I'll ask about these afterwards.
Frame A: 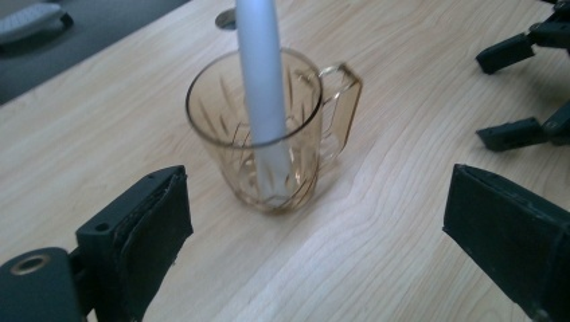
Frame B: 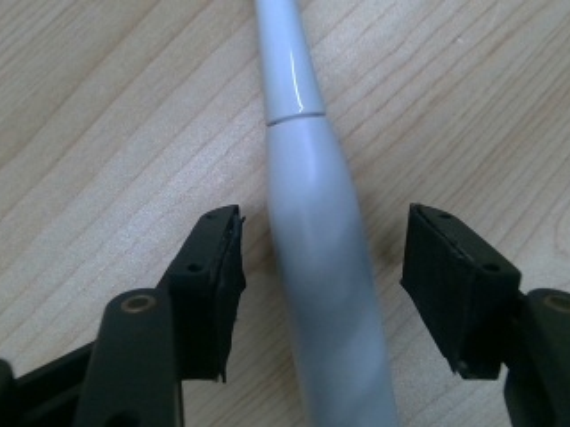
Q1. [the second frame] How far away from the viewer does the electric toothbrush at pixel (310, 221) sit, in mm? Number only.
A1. 85

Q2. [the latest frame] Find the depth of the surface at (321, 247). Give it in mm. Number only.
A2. 85

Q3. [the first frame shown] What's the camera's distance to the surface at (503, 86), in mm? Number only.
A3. 280

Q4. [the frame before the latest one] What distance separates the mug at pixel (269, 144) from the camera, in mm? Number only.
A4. 155

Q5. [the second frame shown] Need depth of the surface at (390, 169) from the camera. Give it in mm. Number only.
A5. 114

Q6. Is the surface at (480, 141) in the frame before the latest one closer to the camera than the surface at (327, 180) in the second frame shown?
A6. No.

